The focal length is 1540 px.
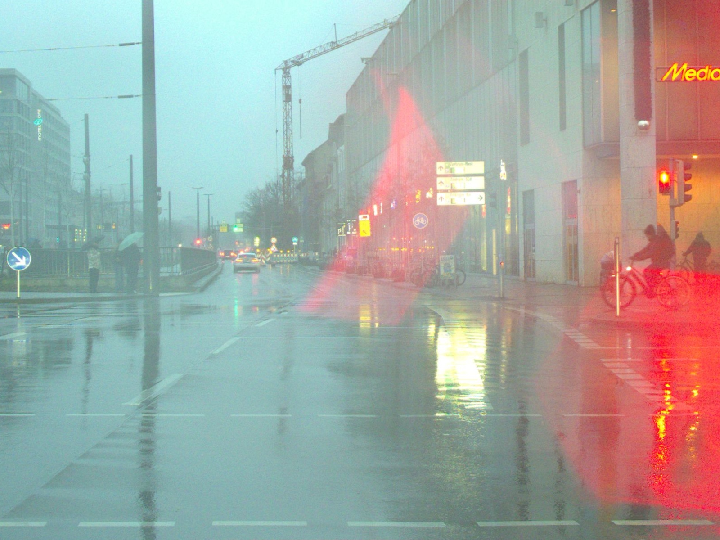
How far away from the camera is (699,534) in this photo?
8.14 meters

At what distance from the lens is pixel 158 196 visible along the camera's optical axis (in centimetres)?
4552

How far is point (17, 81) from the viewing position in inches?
1531

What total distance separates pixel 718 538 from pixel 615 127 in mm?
41418

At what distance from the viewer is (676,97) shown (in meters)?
48.6

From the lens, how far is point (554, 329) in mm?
56535

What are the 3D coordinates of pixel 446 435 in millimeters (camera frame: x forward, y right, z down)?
(56671, 3184, 6021)

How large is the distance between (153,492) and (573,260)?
46699mm

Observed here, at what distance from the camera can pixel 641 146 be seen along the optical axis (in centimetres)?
4514

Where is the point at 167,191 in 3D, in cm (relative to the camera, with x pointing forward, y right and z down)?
(4556, -570, -230)

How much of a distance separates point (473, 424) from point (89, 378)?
68.8 ft

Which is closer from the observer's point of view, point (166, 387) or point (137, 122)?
point (166, 387)

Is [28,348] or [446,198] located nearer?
[28,348]

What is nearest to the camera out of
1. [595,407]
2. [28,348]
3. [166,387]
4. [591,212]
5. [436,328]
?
[166,387]

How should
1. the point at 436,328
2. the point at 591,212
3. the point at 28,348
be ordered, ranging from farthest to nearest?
the point at 436,328 → the point at 591,212 → the point at 28,348

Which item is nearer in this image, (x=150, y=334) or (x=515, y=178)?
(x=150, y=334)

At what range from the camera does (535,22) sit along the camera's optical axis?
6113cm

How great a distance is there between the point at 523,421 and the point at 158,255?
17.6 m

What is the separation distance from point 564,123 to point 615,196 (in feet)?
19.9

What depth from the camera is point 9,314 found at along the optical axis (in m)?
39.1

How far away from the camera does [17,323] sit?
1542 inches

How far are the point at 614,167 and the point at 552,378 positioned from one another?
30.3 ft

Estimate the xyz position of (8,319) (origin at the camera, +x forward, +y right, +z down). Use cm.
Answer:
(3911, -894, 125)
